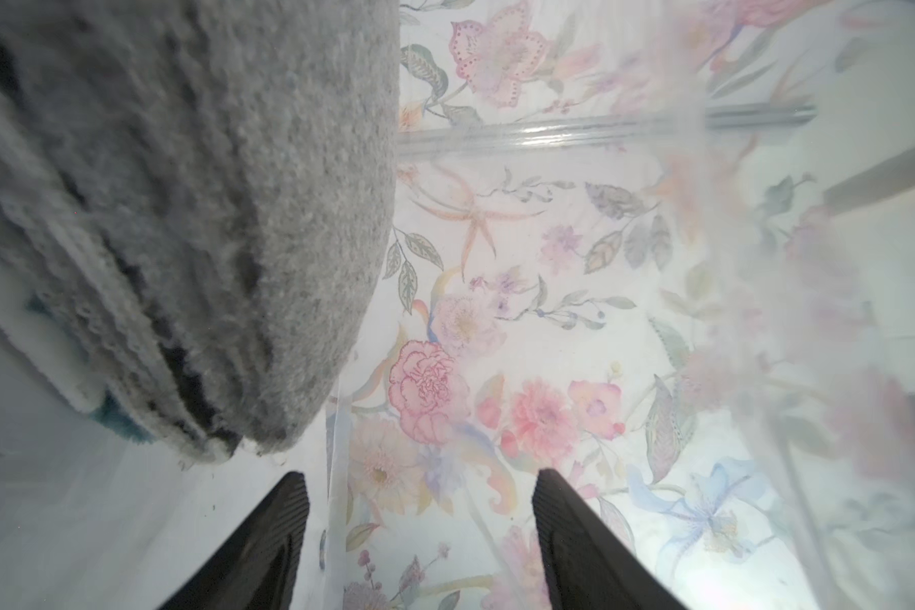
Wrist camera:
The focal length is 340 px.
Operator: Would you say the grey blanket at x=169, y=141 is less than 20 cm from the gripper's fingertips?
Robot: yes
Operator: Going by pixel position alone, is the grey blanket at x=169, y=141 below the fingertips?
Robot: no
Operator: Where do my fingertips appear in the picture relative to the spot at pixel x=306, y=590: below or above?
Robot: above
